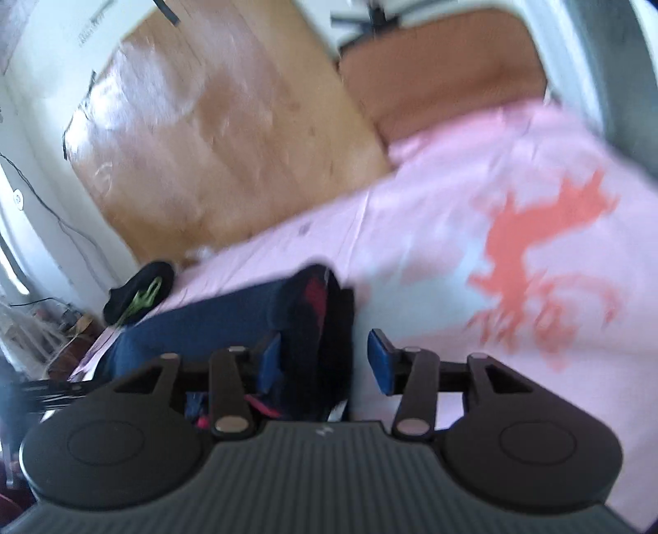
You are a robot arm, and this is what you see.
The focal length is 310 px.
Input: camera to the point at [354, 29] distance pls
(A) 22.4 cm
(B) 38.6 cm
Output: (B)
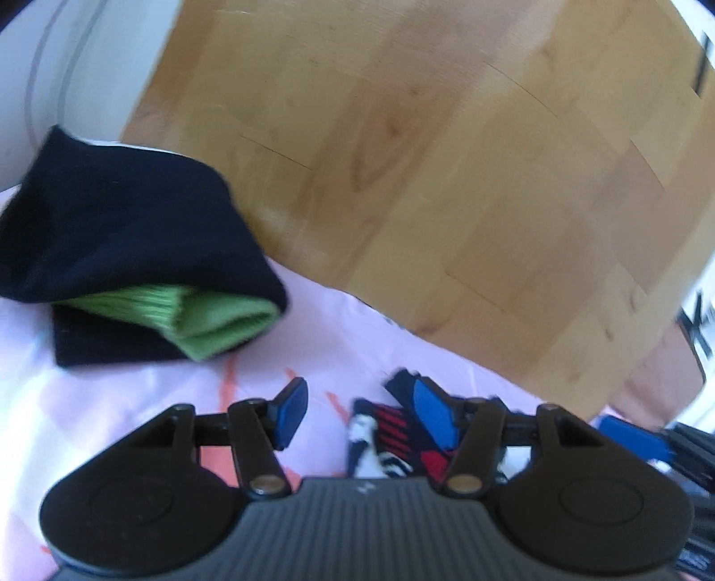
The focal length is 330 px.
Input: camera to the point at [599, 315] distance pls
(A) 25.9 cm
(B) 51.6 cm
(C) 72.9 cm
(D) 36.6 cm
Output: (D)
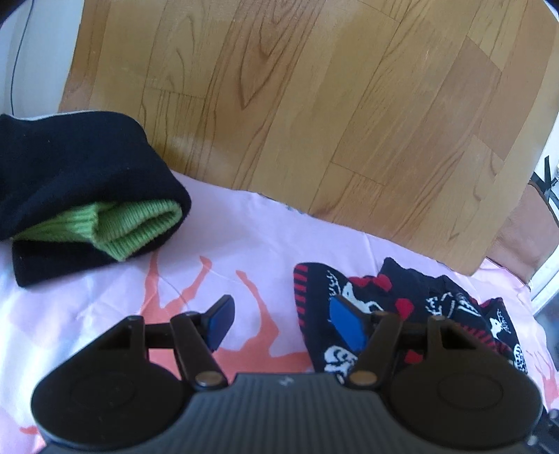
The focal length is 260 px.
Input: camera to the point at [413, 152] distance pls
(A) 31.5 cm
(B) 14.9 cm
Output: (A)
